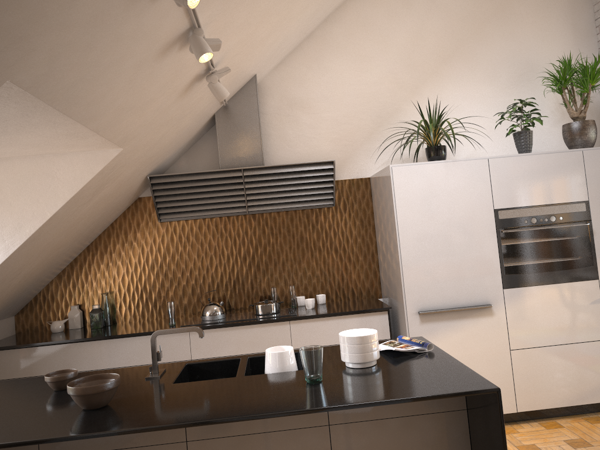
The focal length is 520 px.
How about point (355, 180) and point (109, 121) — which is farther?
point (355, 180)

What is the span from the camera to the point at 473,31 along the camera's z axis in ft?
15.8

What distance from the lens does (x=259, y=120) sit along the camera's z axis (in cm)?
433

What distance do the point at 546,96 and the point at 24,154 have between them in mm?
4343

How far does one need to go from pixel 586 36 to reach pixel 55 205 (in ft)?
15.7

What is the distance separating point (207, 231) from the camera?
455 cm

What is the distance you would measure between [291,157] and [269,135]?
0.28 metres

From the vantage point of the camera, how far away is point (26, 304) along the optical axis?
14.5 feet

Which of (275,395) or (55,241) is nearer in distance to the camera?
(275,395)

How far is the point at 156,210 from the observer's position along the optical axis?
4393mm

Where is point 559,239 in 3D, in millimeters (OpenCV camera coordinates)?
(1954, 279, 3913)

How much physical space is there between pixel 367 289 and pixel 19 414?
3.02 m

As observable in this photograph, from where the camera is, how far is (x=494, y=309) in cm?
385

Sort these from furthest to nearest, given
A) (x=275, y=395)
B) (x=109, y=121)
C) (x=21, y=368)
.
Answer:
1. (x=21, y=368)
2. (x=109, y=121)
3. (x=275, y=395)

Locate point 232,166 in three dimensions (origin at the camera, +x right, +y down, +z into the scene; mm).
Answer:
(-555, -305, 4298)

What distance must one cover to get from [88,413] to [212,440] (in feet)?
1.68

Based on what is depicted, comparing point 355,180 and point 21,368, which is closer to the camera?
point 21,368

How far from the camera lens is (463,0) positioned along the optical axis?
482 centimetres

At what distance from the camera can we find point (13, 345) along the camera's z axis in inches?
150

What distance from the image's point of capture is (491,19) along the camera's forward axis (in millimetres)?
4819

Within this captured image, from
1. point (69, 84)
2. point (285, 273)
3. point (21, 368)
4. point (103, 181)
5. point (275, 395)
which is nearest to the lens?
point (275, 395)

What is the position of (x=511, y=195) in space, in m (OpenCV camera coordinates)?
(1.60, -0.05, 3.91)

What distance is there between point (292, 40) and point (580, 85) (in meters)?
2.43
